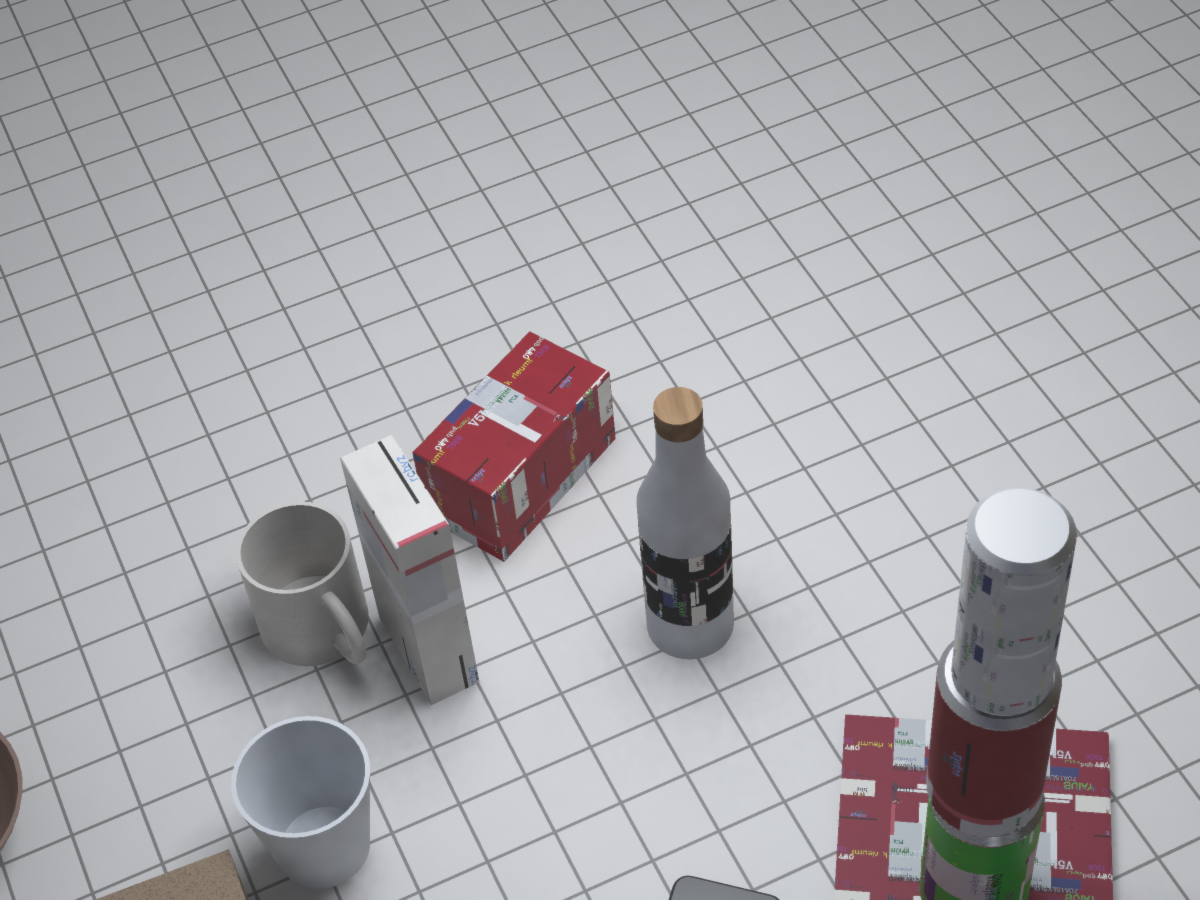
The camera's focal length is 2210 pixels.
I need to know if the mug at column 301, row 561 is closer than 0.8 m to the camera. -> nope
Where along the depth axis is point column 144, row 226, counting from the camera, in metres? -> 1.80 m
how far away is the bottle at column 685, row 535 from the camera in this shot
[metres] -> 1.39 m
Report the point-to-point distance between the bottle at column 685, row 535 and the cup at column 306, row 796. [metres] -> 0.30 m
